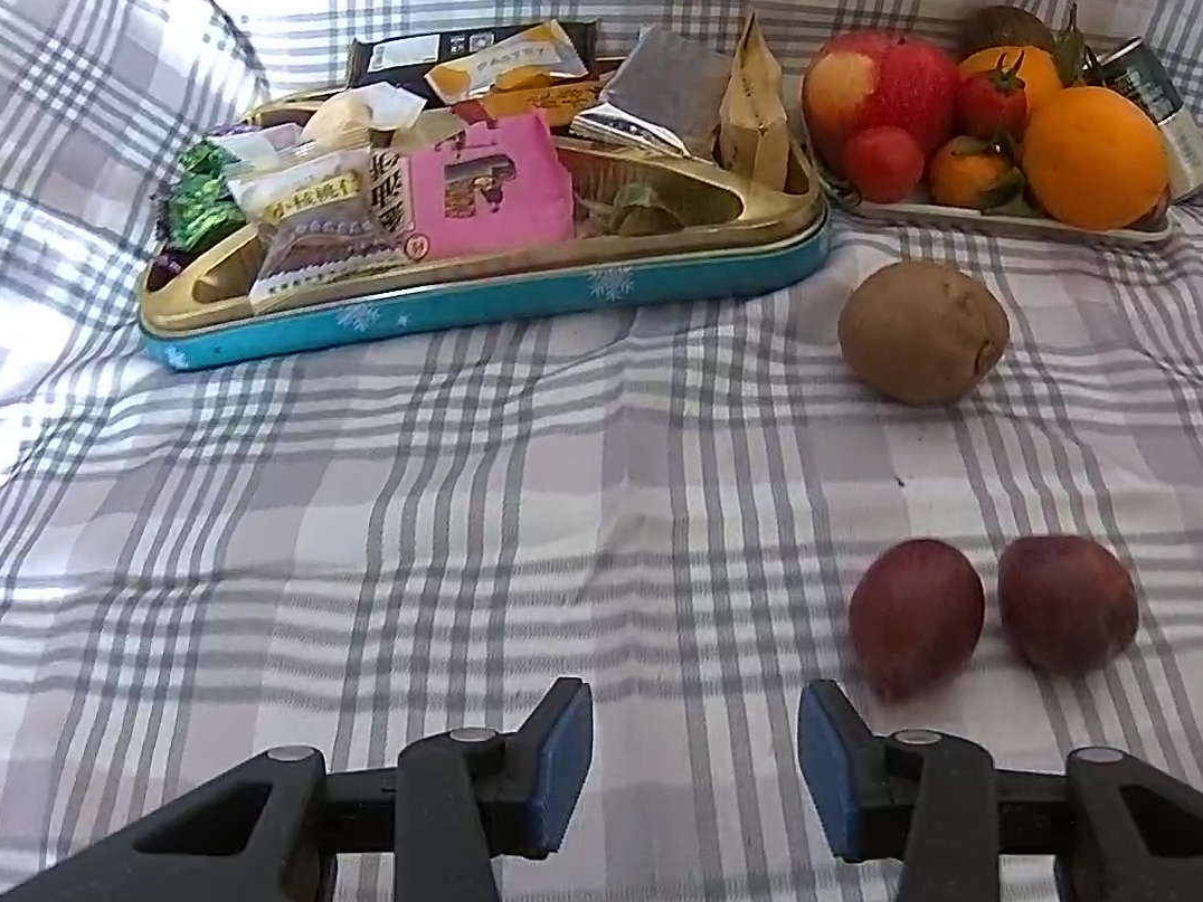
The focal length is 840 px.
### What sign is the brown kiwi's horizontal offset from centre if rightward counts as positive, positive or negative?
Positive

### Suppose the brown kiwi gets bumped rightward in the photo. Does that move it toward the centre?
No

